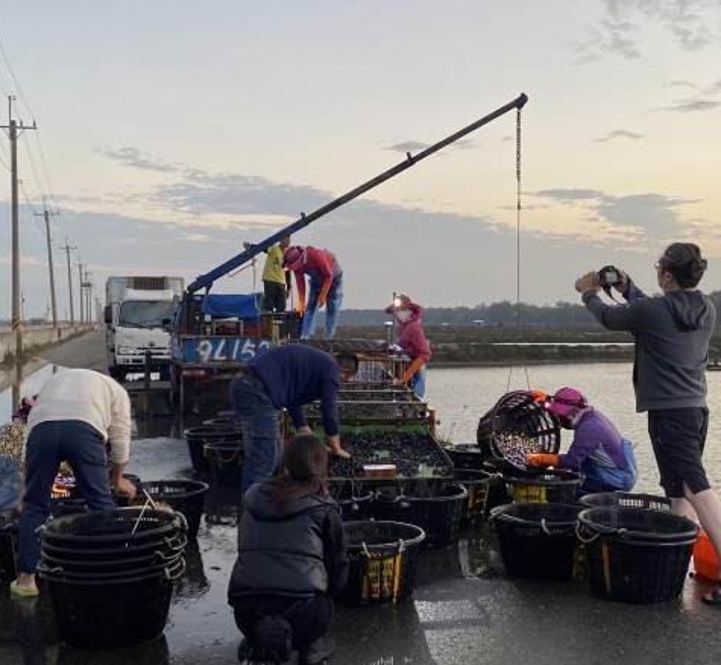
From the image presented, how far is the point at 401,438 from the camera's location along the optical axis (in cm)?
911

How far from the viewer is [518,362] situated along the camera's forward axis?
55.1 metres

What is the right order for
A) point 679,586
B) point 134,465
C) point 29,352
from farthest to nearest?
1. point 29,352
2. point 134,465
3. point 679,586

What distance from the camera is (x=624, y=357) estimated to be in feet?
203

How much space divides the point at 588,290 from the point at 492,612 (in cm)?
233

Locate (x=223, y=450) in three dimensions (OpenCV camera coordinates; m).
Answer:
(-1.63, 1.40, 10.54)

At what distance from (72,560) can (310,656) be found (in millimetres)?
1449

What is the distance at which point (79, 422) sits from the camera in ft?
18.4

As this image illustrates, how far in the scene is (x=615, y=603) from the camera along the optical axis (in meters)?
5.91

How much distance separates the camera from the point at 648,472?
14.0m

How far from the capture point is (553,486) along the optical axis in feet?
25.7

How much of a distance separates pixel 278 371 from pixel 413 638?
8.16 ft

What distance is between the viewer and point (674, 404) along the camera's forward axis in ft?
19.6

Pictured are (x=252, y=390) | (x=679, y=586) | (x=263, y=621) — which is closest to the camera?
(x=263, y=621)

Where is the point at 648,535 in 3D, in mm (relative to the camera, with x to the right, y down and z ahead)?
(1894, 1332, 5820)

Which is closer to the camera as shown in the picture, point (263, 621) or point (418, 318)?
point (263, 621)

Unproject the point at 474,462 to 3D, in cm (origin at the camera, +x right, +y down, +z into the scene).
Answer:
(127, 145, 989)

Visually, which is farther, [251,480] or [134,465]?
[134,465]

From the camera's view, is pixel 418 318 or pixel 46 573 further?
pixel 418 318

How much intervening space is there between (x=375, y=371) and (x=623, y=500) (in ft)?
18.7

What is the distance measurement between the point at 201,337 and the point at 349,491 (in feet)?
32.7

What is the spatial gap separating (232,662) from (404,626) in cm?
116

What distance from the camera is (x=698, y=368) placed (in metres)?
6.03
